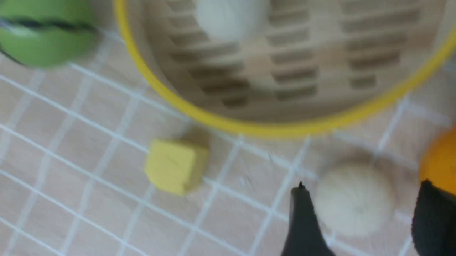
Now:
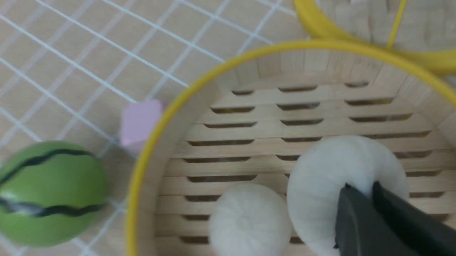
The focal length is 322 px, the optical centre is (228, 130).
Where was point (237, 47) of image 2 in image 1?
out of view
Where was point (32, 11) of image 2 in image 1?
out of view
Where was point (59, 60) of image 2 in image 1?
out of view
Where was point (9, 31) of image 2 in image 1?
out of view
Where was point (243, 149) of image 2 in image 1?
out of view
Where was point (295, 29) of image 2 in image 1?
out of view
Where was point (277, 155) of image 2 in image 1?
out of view
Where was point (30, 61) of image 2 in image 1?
out of view
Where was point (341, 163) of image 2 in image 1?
out of view
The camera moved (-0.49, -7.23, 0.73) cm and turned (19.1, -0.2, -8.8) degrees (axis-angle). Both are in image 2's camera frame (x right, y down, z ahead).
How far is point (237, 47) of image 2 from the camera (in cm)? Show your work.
Match in image 1: out of view, so can't triangulate
Estimated depth ~ 31.1 cm
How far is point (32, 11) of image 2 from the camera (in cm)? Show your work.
Match in image 1: out of view, so can't triangulate
Estimated depth ~ 38.2 cm
